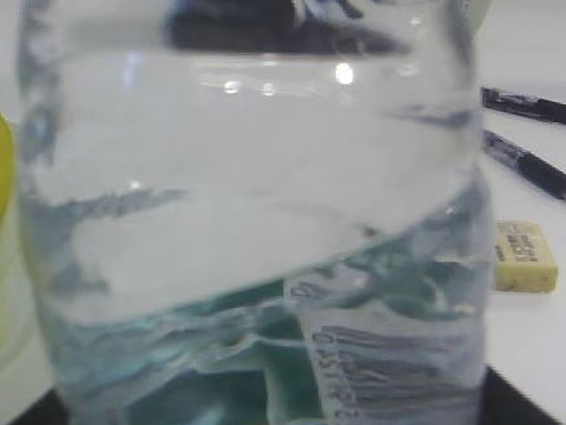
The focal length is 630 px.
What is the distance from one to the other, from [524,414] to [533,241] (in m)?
0.180

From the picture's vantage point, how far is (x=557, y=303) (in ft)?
0.793

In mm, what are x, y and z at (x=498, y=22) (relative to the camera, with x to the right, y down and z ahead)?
(186, -164, 549)

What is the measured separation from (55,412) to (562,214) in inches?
10.35

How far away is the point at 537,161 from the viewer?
1.049ft

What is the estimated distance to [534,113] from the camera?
386mm

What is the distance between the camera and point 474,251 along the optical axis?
0.253 meters

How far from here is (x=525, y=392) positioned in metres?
0.205

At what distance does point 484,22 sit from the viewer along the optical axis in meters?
0.548

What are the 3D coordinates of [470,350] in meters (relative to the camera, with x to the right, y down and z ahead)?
(0.064, 0.047, 0.219)

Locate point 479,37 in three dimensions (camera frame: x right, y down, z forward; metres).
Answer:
(0.159, -0.142, 0.515)

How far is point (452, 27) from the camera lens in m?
0.474

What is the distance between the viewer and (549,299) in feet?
0.798

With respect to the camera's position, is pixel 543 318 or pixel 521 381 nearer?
pixel 521 381

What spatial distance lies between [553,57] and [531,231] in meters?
0.268

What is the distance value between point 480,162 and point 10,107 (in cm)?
28.5

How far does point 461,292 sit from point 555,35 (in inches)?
14.27

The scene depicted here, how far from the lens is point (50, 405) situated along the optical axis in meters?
0.087

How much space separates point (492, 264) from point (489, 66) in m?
0.257
